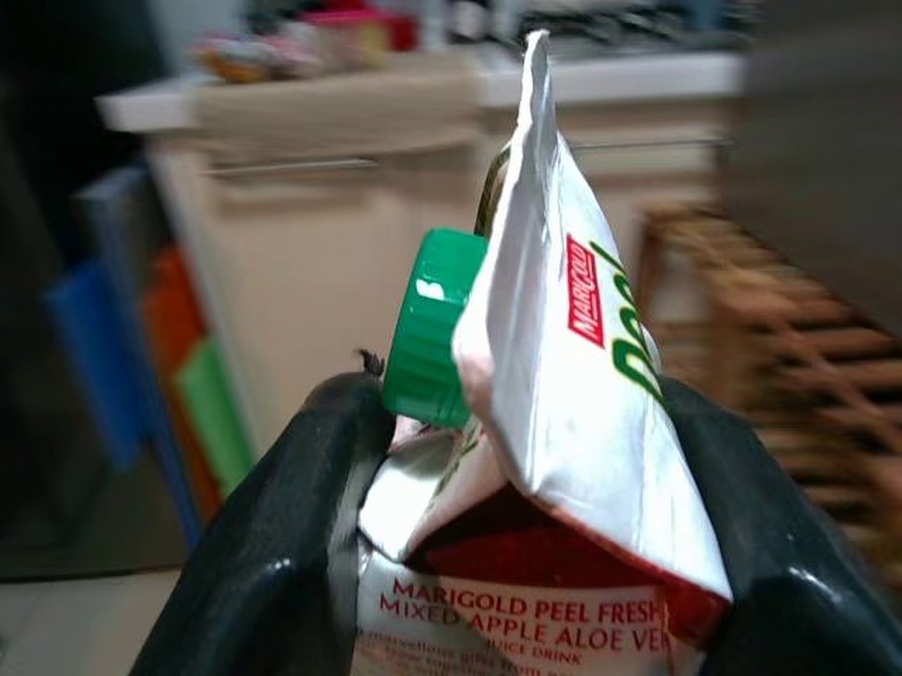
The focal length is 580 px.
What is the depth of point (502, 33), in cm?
103.2
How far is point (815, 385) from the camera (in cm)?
42.0
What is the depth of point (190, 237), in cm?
73.9
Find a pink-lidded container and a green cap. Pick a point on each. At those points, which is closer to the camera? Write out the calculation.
Pink-lidded container: pixel (368, 28), depth ~ 67.7 cm
Green cap: pixel (420, 390), depth ~ 8.2 cm
Comparison: 8.2 < 67.7
Answer: green cap
